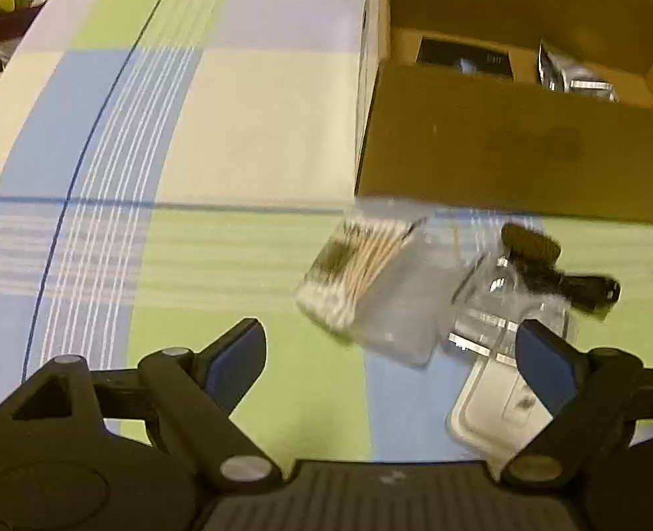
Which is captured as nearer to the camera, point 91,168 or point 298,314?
point 298,314

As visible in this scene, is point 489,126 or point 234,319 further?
point 234,319

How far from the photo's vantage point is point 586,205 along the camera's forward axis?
337 millimetres

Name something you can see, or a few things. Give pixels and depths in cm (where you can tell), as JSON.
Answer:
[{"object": "crinkled clear packet", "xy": [498, 309]}, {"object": "black cable", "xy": [551, 256]}, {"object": "silver foil pouch", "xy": [574, 77], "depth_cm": 37.6}, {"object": "black packet", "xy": [465, 56], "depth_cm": 36.4}, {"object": "open cardboard box", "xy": [558, 156], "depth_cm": 28.7}, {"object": "white flat case", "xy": [495, 406], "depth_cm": 25.6}]

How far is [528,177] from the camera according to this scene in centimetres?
31.1

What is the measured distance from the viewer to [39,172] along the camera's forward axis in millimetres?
341

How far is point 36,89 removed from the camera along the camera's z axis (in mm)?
377

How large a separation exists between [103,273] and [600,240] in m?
0.367

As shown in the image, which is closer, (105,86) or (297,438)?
(297,438)

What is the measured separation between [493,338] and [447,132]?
125mm

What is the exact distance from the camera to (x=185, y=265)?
0.318 m

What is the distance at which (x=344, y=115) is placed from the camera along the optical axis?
1.267 feet

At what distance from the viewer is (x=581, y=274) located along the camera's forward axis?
1.054ft

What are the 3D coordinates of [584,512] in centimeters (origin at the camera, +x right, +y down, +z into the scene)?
(3.1, 3.2, 5.0)

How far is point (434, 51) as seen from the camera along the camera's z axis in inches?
14.35

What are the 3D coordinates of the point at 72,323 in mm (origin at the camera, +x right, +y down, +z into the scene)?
(-166, 41, 292)

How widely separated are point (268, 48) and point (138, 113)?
134 mm

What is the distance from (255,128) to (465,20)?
0.234 meters
